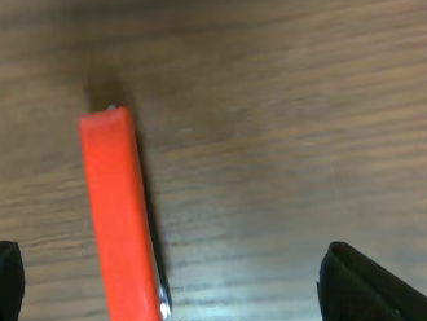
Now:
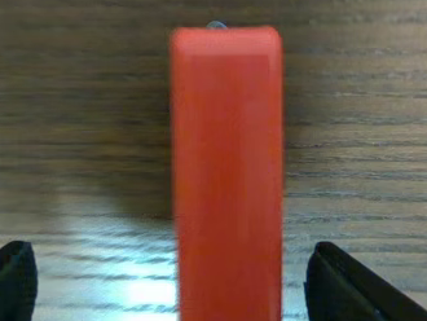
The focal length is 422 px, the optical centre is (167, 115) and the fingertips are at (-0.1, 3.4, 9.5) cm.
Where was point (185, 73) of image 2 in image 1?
[86, 138]
